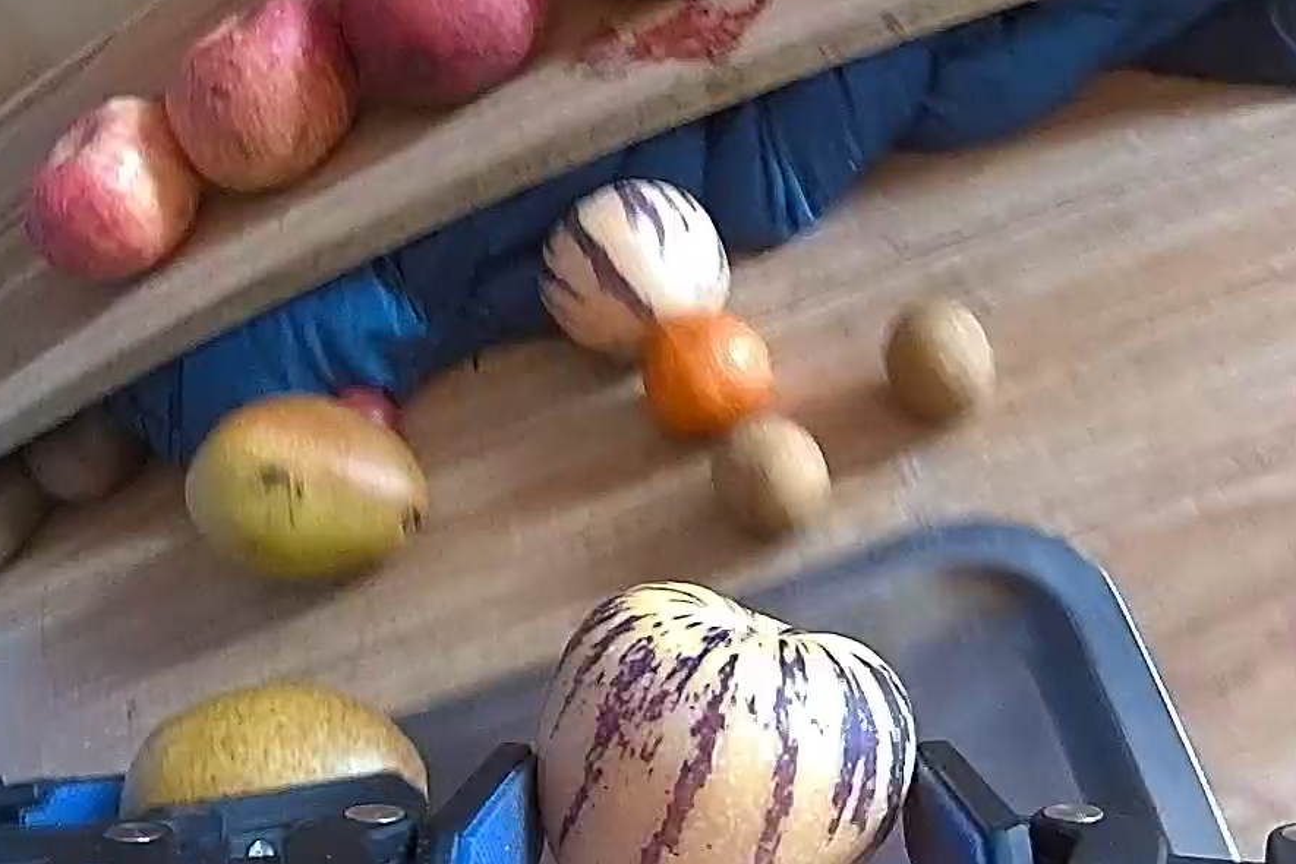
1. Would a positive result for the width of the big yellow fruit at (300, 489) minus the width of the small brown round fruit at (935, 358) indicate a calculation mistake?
no
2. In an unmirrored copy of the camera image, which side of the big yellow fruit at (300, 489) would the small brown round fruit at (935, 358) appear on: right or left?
right
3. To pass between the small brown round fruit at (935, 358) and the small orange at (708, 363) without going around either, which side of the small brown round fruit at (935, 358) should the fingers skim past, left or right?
left
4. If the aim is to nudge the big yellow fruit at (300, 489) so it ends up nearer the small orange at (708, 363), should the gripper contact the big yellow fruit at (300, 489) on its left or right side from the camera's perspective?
left
